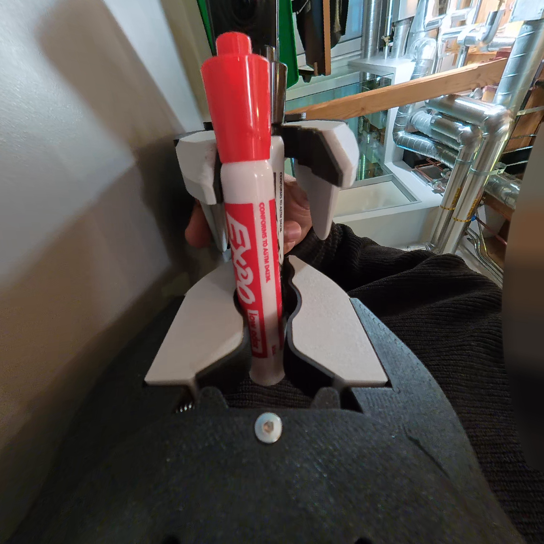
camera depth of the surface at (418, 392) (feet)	0.2
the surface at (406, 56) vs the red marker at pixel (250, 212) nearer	red marker at pixel (250, 212)
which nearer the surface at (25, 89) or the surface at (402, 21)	surface at (25, 89)
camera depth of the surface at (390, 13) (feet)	12.0
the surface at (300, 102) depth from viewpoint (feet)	14.9
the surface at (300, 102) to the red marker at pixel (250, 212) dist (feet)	18.4
